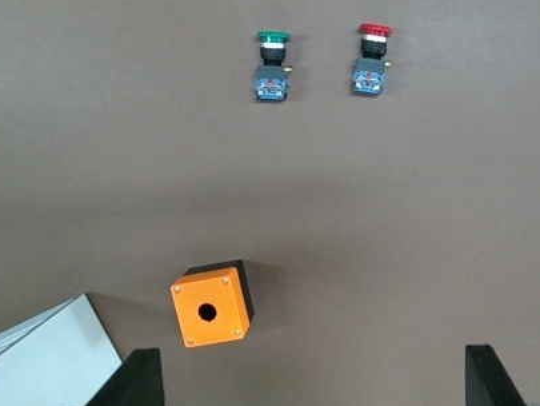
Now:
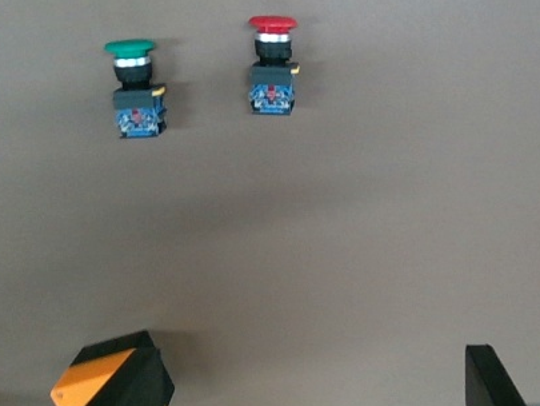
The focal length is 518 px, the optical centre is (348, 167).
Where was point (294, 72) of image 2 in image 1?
[386, 65]
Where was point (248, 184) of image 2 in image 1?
[339, 149]
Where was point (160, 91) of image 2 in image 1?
[289, 69]
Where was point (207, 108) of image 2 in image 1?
[318, 88]
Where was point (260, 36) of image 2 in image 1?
[366, 36]
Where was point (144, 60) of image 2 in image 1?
[282, 45]
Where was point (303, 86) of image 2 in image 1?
[390, 78]
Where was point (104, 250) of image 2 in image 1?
[223, 189]
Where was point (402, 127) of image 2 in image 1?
[459, 118]
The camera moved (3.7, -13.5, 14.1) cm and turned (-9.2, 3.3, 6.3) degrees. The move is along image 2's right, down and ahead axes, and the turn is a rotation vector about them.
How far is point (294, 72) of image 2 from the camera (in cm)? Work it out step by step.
In image 1: (386, 65)
Lens distortion: small
Without the rotation = (386, 65) rotated by (9.2, -3.3, -6.3) degrees = (341, -27)
Parallax in y = -27 - 72 = -99 px
Pixels from centre = -27 - 167 = -194 px
Depth = (focal length * move down - pixels from centre * move ahead) / parallax = (518 * (-13.5) - (-194) * 14.1) / (-99) = (-6993 - (-2735.4)) / (-99) = -4257.6 / (-99) = 43.0 cm
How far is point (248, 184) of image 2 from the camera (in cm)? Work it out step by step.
In image 1: (339, 149)
Lens distortion: small
Without the rotation = (339, 149) rotated by (9.2, -3.3, -6.3) degrees = (302, 67)
Parallax in y = 67 - 184 = -117 px
Pixels from centre = 67 - 167 = -100 px
Depth = (focal length * move down - pixels from centre * move ahead) / parallax = (518 * (-13.5) - (-100) * 14.1) / (-117) = (-6993 - (-1410)) / (-117) = -5583 / (-117) = 47.7 cm
